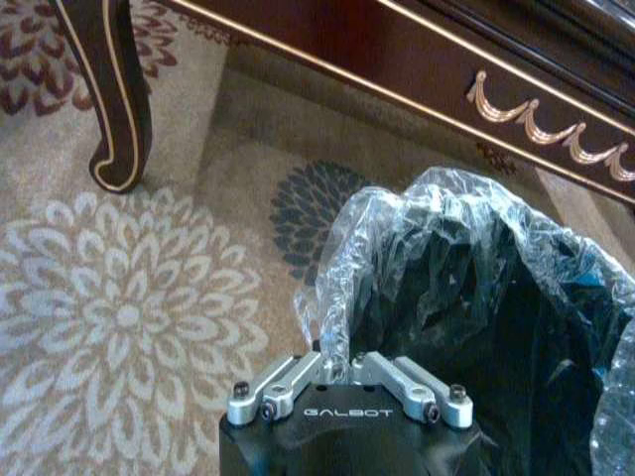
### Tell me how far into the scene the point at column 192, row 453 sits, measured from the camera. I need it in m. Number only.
0.460

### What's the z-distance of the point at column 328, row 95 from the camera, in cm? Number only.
104.5

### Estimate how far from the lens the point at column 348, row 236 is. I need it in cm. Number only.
19.4

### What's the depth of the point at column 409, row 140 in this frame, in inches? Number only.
43.2

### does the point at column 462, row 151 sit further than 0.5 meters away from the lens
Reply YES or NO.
YES

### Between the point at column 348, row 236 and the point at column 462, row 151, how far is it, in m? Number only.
1.156

